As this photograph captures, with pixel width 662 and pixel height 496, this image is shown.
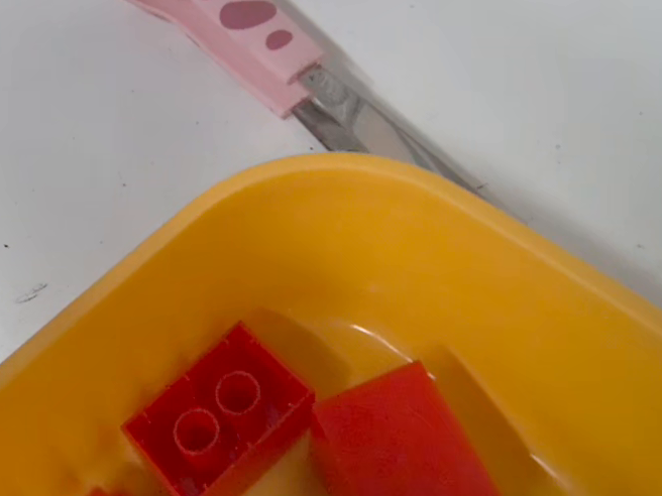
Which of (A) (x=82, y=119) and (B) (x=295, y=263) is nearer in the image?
(B) (x=295, y=263)

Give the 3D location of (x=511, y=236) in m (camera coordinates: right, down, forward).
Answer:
(0.040, -0.002, 0.178)

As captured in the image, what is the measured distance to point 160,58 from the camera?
0.308m

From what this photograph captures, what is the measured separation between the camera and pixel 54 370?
0.533 ft

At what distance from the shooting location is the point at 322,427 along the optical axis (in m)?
0.182

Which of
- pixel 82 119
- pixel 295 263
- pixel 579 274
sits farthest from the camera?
pixel 82 119

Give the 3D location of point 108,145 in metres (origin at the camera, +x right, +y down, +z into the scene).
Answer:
(-0.096, -0.041, 0.279)

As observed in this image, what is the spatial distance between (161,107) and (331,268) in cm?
12.5

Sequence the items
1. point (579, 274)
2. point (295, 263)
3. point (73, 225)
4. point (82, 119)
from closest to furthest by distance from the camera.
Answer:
point (579, 274) → point (295, 263) → point (73, 225) → point (82, 119)

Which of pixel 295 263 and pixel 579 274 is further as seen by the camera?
pixel 295 263

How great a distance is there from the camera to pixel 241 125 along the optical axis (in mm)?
286

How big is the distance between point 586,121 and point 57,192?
0.684ft

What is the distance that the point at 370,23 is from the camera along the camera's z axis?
320 millimetres

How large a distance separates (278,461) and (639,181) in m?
0.161

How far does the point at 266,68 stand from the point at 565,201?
0.383 ft

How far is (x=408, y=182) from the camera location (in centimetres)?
18.5

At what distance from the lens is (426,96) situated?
0.295 metres

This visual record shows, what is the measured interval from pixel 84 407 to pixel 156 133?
5.35 inches

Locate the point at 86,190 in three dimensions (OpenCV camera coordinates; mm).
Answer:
(-101, -22, 266)

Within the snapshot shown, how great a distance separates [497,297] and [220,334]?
0.080 m

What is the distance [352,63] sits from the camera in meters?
0.306

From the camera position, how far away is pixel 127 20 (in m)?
0.324

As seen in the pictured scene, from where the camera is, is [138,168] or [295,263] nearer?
[295,263]
